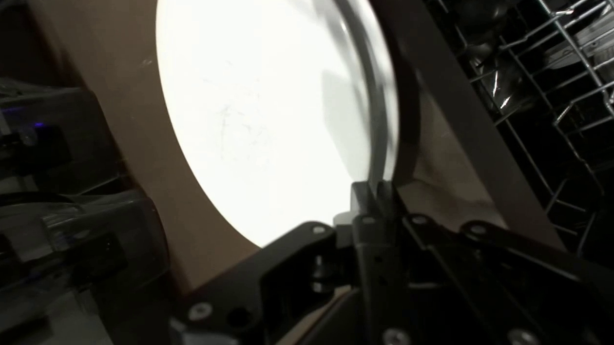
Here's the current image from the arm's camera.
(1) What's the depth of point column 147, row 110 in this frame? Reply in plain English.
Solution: Point column 147, row 110 has a depth from the camera of 40.6 centimetres.
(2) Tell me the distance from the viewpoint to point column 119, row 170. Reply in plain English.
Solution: In this image, the depth of point column 119, row 170 is roughly 57.7 centimetres.
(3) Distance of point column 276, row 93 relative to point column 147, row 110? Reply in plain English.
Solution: Point column 276, row 93 lies at a distance from point column 147, row 110 of about 25.8 centimetres.
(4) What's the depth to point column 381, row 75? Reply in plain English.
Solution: The photo places point column 381, row 75 at a depth of 14.8 centimetres.
